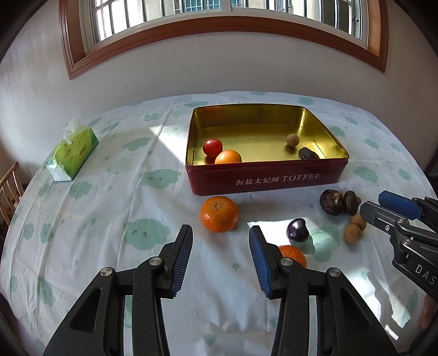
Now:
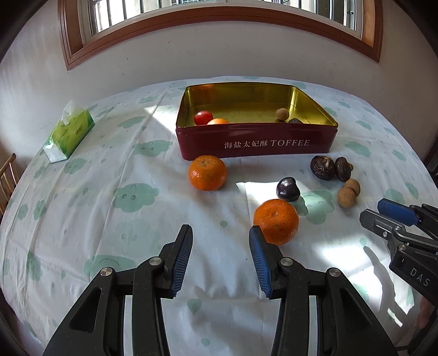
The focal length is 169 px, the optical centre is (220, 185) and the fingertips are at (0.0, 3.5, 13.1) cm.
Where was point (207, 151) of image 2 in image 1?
[218, 188]
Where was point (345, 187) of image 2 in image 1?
[352, 224]
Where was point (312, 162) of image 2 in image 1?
[322, 197]
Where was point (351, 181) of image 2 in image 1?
[357, 216]
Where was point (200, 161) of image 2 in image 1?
[212, 204]
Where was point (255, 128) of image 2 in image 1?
[267, 166]
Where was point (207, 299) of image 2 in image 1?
[221, 334]
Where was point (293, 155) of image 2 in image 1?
[303, 188]
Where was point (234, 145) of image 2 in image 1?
[245, 182]
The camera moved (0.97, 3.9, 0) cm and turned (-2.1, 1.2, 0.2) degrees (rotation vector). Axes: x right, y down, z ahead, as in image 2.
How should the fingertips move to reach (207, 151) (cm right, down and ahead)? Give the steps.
Match in image 1: (218, 188)
Lens distortion: small
Corrected for the turn = (218, 188) rotated by (2.1, -1.2, -0.2) degrees = (214, 182)
Shift in y = 182 - 151 = 31 px
Pixels from centre = 182 - 185 = -3 px
Depth = (focal length * move down - pixels from centre * move ahead) / shift = (169 * 3.9 - (-3) * 0) / 31 = (659.1 - 0) / 31 = 659.1 / 31 = 21.3 cm
Right of the camera = (x - centre x) * depth / focal length = (207 - 220) * 21.3 / 169 = -1.6 cm
Down from the camera = (y - centre y) * depth / focal length = (151 - 185) * 21.3 / 169 = -4.3 cm
From the fingertips = (right, down, depth) - fingertips = (-1.6, -4.3, 21.3) - (0.0, 3.5, 13.1) = (-1.6, -7.8, 8.2) cm
Between the fingers? no
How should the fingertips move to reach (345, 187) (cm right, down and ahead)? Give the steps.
Match in image 1: (352, 224)
Lens distortion: too large to triangulate
Estimated depth ~ 16.1 cm
Right of the camera ~ 14.9 cm
Down from the camera ~ 0.3 cm
From the fingertips = (right, down, depth) - fingertips = (14.9, 0.3, 16.1) - (0.0, 3.5, 13.1) = (14.9, -3.2, 3.0) cm
Between the fingers? no
